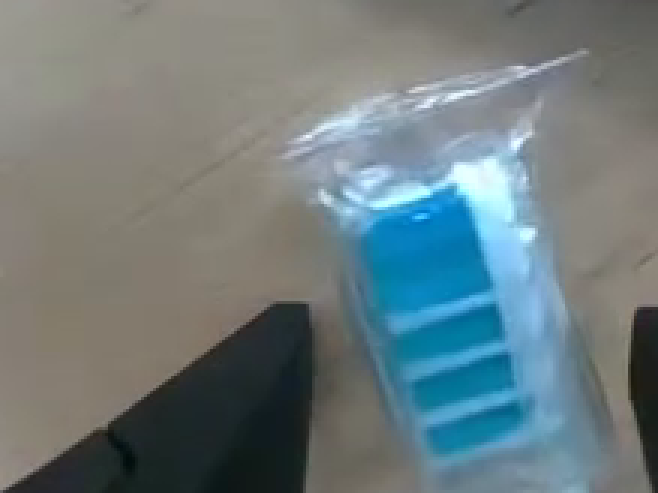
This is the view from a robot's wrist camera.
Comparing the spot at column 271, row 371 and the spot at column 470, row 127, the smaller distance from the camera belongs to the spot at column 271, row 371.
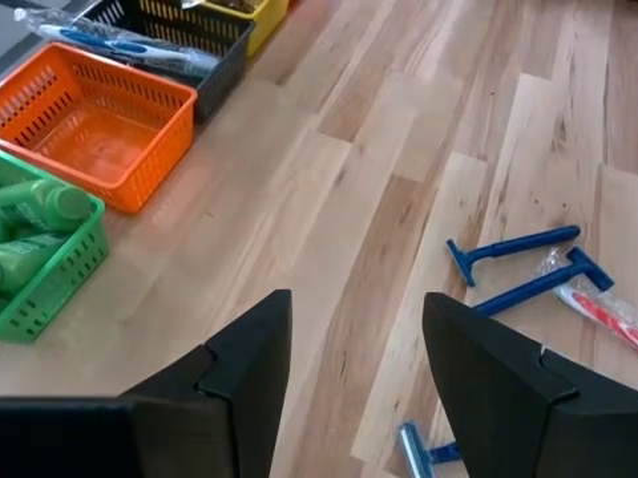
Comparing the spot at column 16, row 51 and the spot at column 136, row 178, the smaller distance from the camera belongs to the spot at column 136, row 178.
